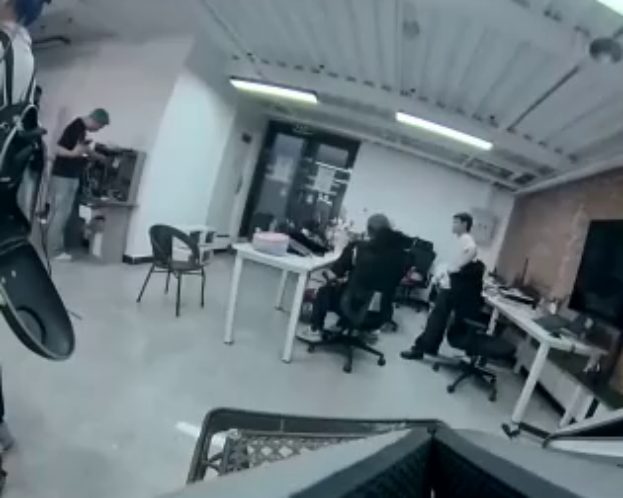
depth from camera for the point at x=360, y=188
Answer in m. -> 4.80 m.
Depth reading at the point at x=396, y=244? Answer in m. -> 2.17 m.
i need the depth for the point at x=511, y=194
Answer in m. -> 4.06 m.
